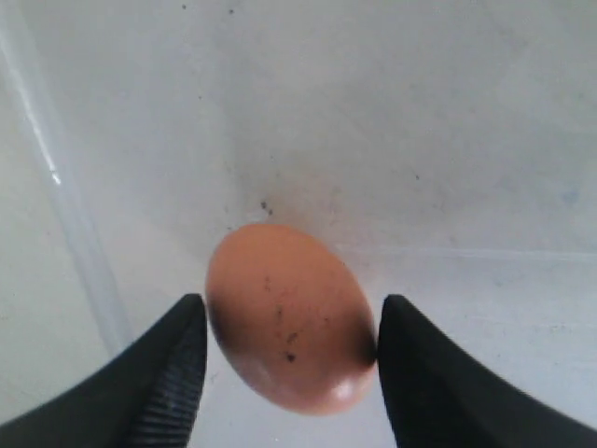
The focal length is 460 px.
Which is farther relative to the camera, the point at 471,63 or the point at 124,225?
the point at 124,225

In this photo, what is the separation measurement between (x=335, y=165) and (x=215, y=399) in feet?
0.392

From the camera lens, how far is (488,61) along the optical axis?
0.373 ft

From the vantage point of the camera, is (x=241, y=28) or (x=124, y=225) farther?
(x=124, y=225)

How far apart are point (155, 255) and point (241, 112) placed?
0.217 ft

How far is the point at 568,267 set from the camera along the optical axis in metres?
0.132

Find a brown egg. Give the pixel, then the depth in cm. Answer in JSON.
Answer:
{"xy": [288, 316], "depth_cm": 11.3}

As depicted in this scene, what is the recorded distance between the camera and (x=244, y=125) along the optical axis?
0.449 feet

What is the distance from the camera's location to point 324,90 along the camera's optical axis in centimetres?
12.6

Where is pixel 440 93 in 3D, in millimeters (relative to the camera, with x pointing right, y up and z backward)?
(37, 29, -119)

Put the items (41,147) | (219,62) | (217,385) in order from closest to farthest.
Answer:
(219,62) → (41,147) → (217,385)

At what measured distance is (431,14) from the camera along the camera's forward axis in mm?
112

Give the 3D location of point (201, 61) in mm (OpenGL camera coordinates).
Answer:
(-27, 41, -132)

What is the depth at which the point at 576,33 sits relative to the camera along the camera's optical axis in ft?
0.351

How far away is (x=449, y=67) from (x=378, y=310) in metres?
0.080

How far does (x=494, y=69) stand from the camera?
0.374 feet

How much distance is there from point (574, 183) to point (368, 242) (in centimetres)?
5.7

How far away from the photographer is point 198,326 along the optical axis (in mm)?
107
